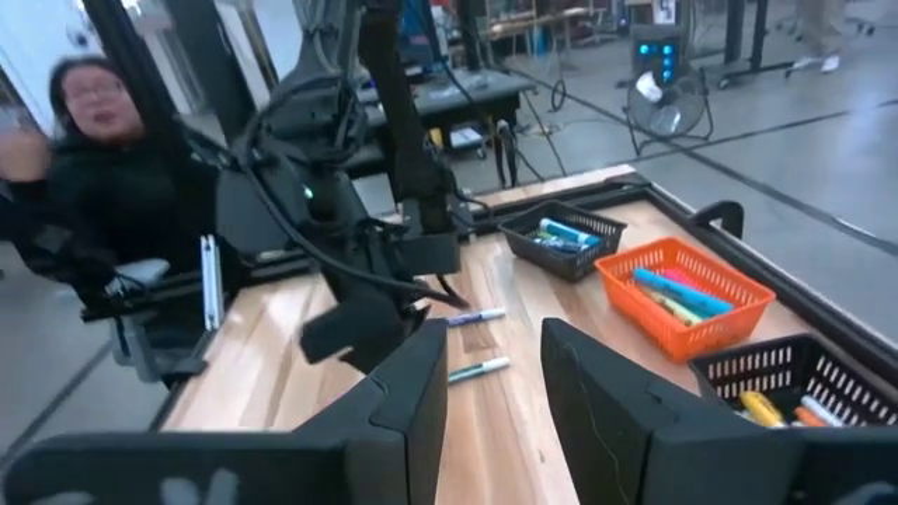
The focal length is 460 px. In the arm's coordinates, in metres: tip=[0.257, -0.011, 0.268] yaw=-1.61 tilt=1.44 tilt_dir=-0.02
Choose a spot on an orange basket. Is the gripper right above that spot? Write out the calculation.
Orange basket: pixel (684, 341)
Where the gripper would land: below the image
Error right in the image ~ 0.182 m
Error up in the image ~ 0.252 m
Image right, in the arm's axes = (cos(yaw), sin(yaw)) = (cos(-1.61), sin(-1.61)) = (-0.039, -0.999)
Image up, in the arm's axes = (-sin(yaw), cos(yaw)) = (0.999, -0.039)
Move = error right * image right + error up * image up = 0.182 * (-0.039, -0.999) + 0.252 * (0.999, -0.039) = (0.245, -0.192) m
New position = tip + move = (0.257, -0.011) + (0.245, -0.192) = (0.502, -0.203) m
Length of the move = sqrt(0.245**2 + (-0.192)**2) = 0.311 m
Lined up (within 0.02 m)? 0.311 >= 0.02, so no
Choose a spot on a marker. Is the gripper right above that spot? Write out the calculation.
Marker: pixel (497, 364)
Where the gripper would land: below the image
Error right in the image ~ 0.003 m
Error up in the image ~ 0.298 m
Image right, in the arm's axes = (cos(yaw), sin(yaw)) = (cos(-1.61), sin(-1.61)) = (-0.039, -0.999)
Image up, in the arm's axes = (-sin(yaw), cos(yaw)) = (0.999, -0.039)
Move = error right * image right + error up * image up = 0.003 * (-0.039, -0.999) + 0.298 * (0.999, -0.039) = (0.298, -0.015) m
New position = tip + move = (0.257, -0.011) + (0.298, -0.015) = (0.555, -0.026) m
Length of the move = sqrt(0.298**2 + (-0.015)**2) = 0.298 m
Lined up (within 0.02 m)? 0.298 >= 0.02, so no
